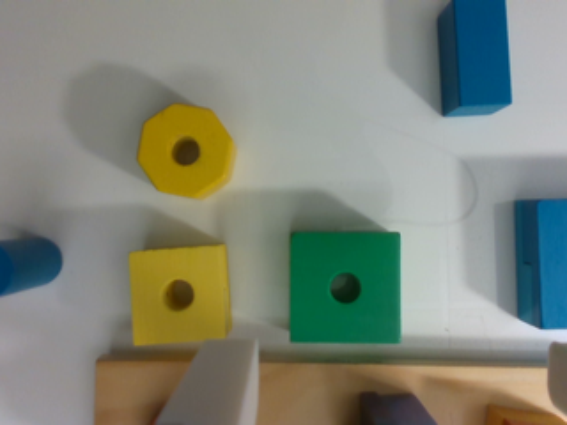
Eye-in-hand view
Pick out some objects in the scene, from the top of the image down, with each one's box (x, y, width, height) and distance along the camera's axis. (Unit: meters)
1. blue rectangular block: [438, 0, 74, 117]; 0.298 m
2. yellow octagonal block: [138, 104, 98, 94]; 0.318 m
3. blue cylinder: [0, 237, 62, 59]; 0.287 m
4. yellow square block: [129, 244, 103, 101]; 0.318 m

